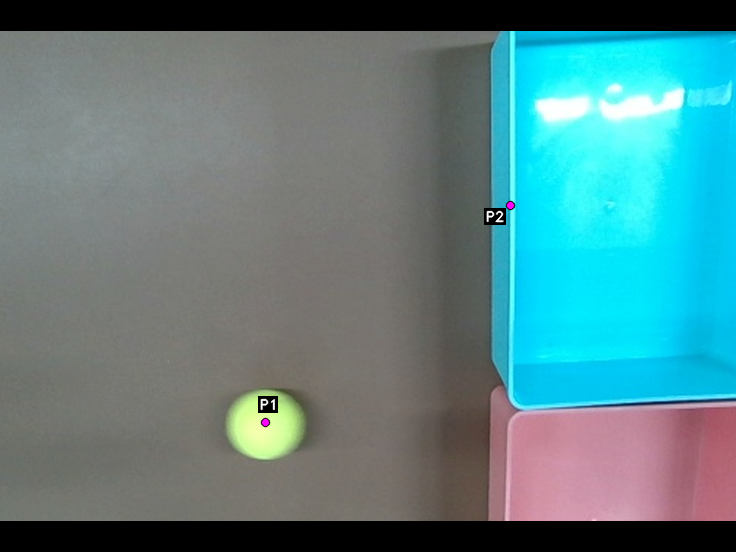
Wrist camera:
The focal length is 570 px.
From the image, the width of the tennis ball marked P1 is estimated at 8.0 centimetres.
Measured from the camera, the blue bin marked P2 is 43.4 centimetres away.
